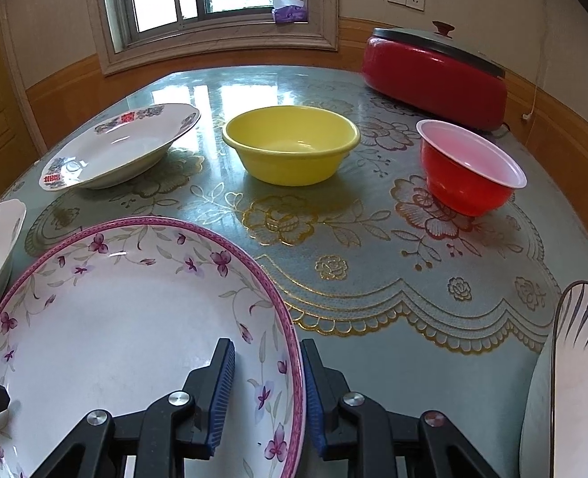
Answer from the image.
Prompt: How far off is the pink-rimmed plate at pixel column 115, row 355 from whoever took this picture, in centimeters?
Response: Around 11.7 cm.

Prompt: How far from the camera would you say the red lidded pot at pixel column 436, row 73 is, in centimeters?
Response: Around 36.6 cm.

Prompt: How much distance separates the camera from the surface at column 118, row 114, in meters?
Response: Around 0.439 m.

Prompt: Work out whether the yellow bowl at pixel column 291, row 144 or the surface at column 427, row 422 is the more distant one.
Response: The yellow bowl at pixel column 291, row 144.

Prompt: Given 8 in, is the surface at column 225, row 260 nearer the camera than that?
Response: Yes.

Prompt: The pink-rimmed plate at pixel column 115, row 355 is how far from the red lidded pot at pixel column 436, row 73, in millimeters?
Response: Around 558 mm.

